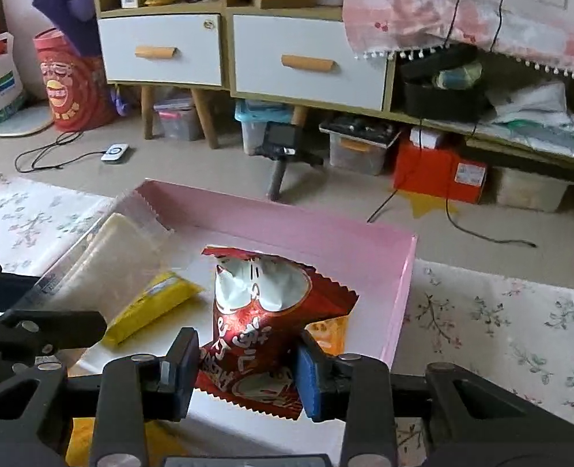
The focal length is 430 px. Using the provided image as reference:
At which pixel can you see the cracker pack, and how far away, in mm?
(107,256), 186 mm

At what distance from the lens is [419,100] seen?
0.888 m

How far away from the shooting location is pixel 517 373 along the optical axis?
0.276 m

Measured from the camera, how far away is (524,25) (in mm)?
760

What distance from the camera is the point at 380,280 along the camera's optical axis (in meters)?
0.343

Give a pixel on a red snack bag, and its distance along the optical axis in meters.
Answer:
(263, 320), 0.122 meters

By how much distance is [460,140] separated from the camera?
37.24 inches

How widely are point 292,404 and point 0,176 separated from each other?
0.520 m

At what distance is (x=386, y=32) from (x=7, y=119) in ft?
4.674

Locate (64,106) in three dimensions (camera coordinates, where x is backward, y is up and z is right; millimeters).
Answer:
(-1230, 423, -726)

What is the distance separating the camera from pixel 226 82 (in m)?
1.006

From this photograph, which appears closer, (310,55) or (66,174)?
(310,55)

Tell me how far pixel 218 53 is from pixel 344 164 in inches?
16.67

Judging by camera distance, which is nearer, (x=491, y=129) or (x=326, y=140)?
(x=491, y=129)

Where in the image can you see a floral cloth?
(535,336)

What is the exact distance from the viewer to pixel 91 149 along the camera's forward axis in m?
1.181

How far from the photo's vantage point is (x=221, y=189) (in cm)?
103.6

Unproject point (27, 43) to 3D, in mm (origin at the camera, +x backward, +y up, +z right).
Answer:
(-1357, 768, -1015)

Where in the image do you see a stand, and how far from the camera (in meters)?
(282, 152), 0.967 meters

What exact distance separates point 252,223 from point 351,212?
2.093 feet

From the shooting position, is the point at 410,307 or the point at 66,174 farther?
the point at 66,174
